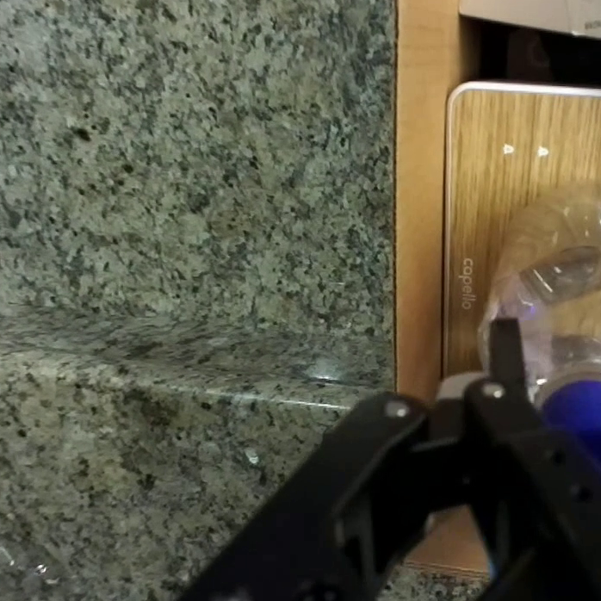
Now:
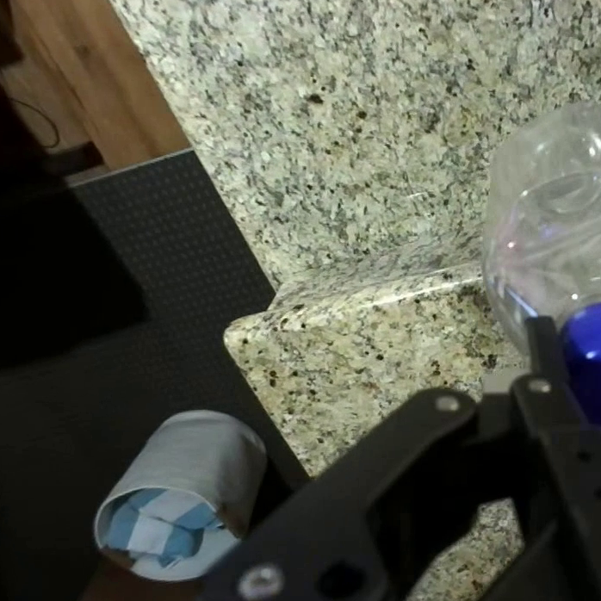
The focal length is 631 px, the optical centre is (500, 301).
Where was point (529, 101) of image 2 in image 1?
[305, 220]
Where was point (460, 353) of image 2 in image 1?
[114, 460]
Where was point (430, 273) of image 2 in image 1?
[112, 360]
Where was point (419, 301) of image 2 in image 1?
[80, 387]
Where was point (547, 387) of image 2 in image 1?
on the gripper
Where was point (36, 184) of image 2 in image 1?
out of view
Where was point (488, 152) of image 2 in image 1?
[253, 255]
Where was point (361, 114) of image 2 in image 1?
[127, 167]
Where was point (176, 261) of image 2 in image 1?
hidden
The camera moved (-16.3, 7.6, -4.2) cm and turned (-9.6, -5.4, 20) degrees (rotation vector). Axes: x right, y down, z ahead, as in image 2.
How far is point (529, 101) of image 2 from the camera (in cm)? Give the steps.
Same point in image 1: (305, 220)
Lens distortion: small
With the camera's turn undone = (305, 220) rotated by (9.6, 5.4, -20) degrees = (329, 178)
Disparity in x = 329 − 529 = -200 px
Pixels from centre = 329 − 500 = -171 px
Depth = (focal length × move right − pixels from centre × move ahead) / disparity = (631 × (-16.3) − (-171) × (-4.2)) / (-200) = (-10285.3 − 718.2) / (-200) = -11003.5 / (-200) = 55.0 cm
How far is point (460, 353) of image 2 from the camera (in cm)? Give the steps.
Same point in image 1: (114, 460)
Lens distortion: small
With the camera's turn undone = (114, 460) rotated by (9.6, 5.4, -20) degrees = (256, 449)
Disparity in x = 256 − 460 = -204 px
Pixels from centre = 256 − 500 = -244 px
Depth = (focal length × move right − pixels from centre × move ahead) / disparity = (631 × (-16.3) − (-244) × (-4.2)) / (-204) = (-10285.3 − 1024.8) / (-204) = -11310.1 / (-204) = 55.4 cm
